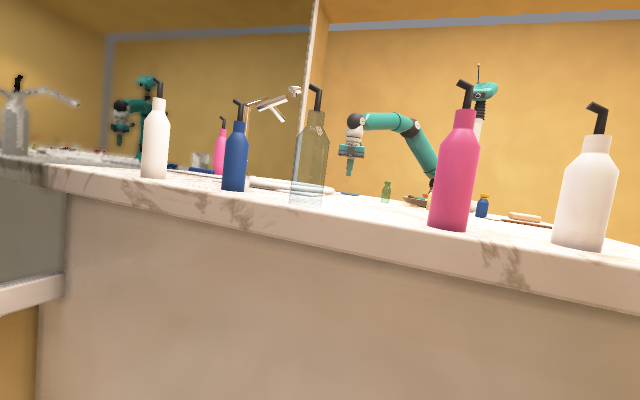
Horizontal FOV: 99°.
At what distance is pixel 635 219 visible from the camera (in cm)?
233.0

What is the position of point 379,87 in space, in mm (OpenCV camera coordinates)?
(638, -1206, 2949)

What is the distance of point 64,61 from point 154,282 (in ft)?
2.21

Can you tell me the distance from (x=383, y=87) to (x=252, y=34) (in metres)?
1.76

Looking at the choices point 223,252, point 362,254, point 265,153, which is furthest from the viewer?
point 265,153

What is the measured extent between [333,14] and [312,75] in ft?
2.16

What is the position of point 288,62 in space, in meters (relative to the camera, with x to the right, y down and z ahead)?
(-0.228, -0.994, 1.988)

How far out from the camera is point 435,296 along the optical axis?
20.14 inches

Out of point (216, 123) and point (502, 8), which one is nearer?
point (216, 123)

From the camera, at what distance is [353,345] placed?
565 millimetres

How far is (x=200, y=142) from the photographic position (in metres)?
1.30

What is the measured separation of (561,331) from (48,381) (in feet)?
4.61

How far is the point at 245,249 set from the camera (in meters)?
0.64

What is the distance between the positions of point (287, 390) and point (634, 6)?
3486mm

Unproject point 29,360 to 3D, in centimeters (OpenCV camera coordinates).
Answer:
(-94.2, 52.1, 89.2)

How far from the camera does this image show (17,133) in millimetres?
707

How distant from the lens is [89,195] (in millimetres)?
710

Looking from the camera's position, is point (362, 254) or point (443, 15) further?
point (443, 15)

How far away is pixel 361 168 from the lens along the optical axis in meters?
3.04

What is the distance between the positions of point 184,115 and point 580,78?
10.470ft

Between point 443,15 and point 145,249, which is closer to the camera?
point 145,249

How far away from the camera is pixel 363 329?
0.56 metres

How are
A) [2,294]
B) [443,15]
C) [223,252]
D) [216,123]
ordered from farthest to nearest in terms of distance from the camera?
[443,15], [216,123], [2,294], [223,252]
